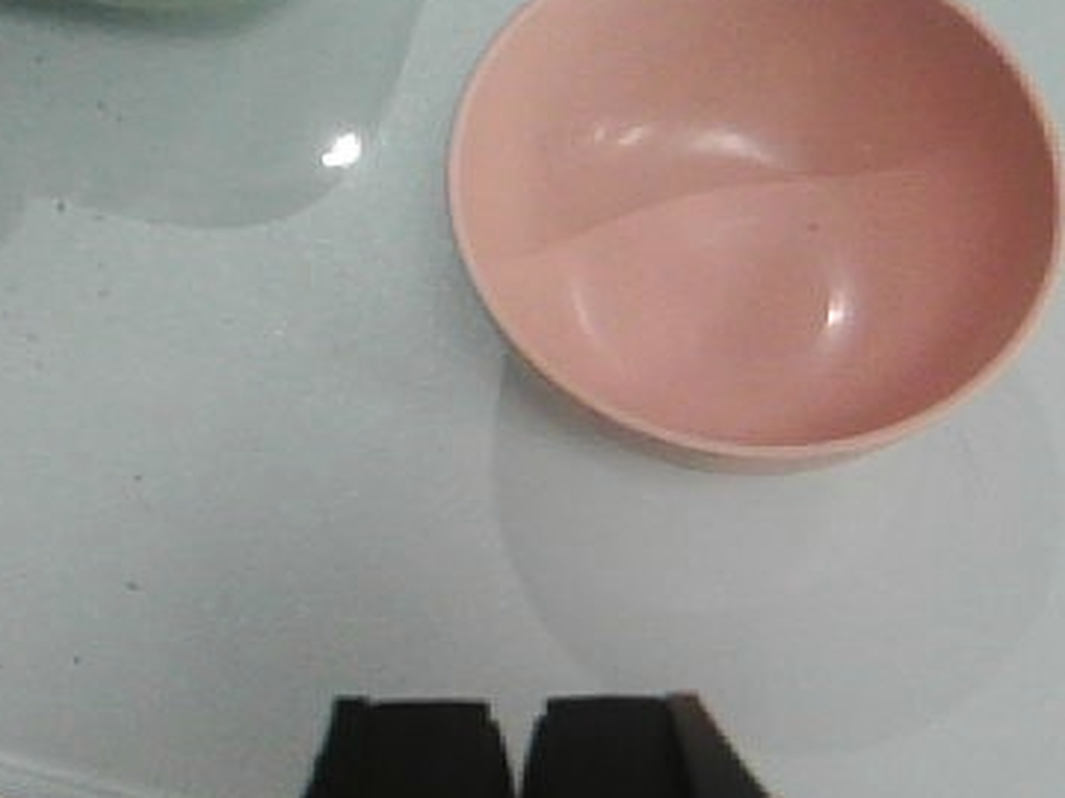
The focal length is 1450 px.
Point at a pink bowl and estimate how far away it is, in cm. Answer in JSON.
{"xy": [752, 172], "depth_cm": 37.3}
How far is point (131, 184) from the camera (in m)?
0.39
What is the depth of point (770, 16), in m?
0.36
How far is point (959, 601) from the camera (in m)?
0.34
